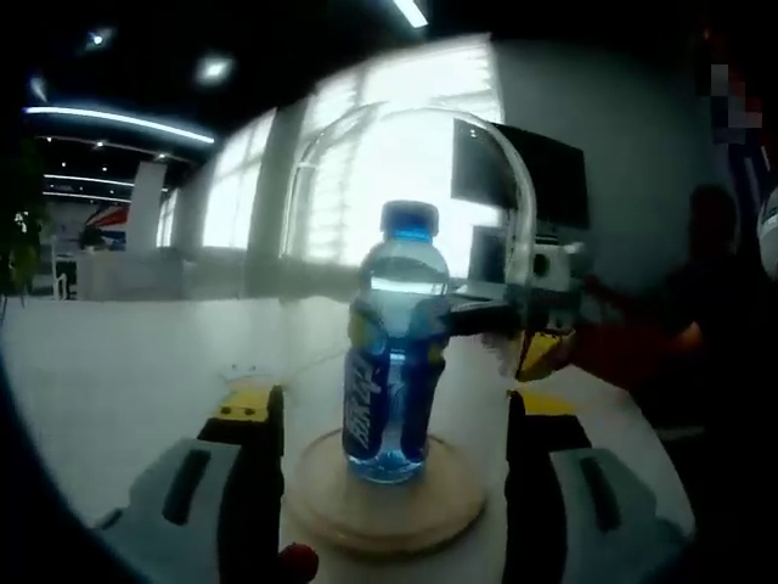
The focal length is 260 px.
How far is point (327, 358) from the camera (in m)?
0.487
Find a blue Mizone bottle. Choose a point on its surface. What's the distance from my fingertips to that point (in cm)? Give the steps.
Where the fingertips would meet: at (390, 383), depth ≈ 12.4 cm
Blue Mizone bottle: at (398, 319), depth ≈ 14.6 cm
Ahead = object depth − fingertip depth = 14.6 − 12.4 = 2.2 cm
Right of the fingertips ≈ 0.4 cm
Down from the fingertips ≈ -3.0 cm
Straight-line distance = √(ahead² + right² + down²) = √(2.2² + 0.4² + (-3.0)²) = 3.7 cm
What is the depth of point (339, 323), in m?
0.825
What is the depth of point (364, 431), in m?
0.154
